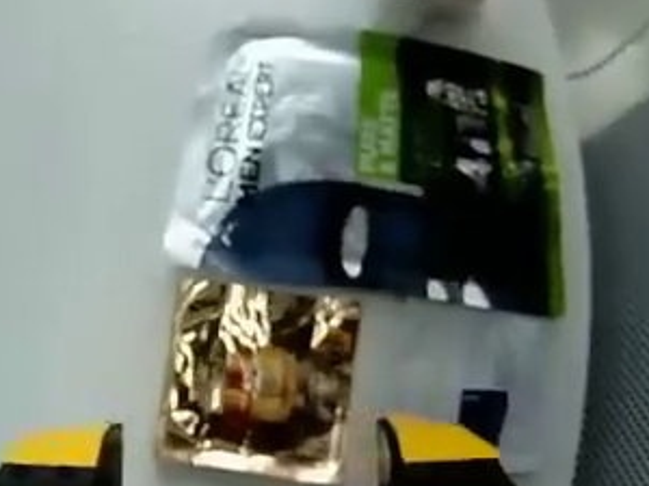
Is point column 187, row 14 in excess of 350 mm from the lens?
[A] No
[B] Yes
[A] No
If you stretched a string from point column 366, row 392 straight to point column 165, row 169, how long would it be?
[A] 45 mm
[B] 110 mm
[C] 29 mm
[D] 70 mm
[B] 110 mm
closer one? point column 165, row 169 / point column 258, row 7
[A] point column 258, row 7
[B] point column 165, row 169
[B] point column 165, row 169
